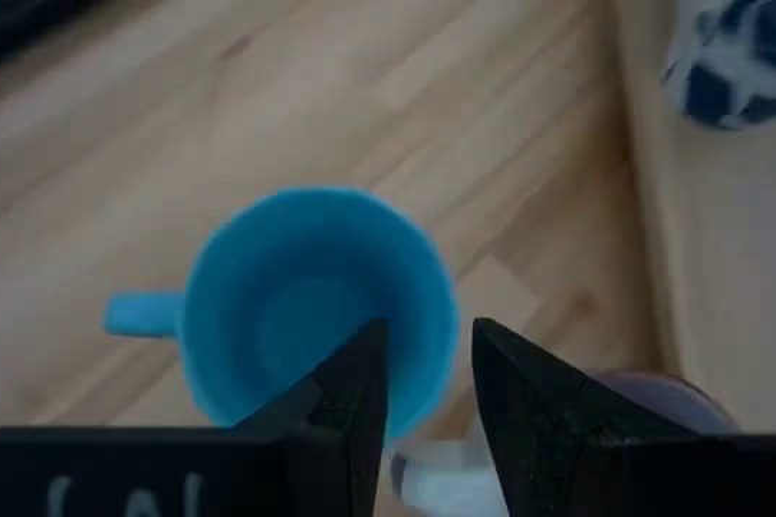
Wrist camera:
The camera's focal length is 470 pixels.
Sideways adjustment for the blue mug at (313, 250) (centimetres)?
About 4 cm to the left, I think.
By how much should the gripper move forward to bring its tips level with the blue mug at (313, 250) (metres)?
Around 0.07 m forward.
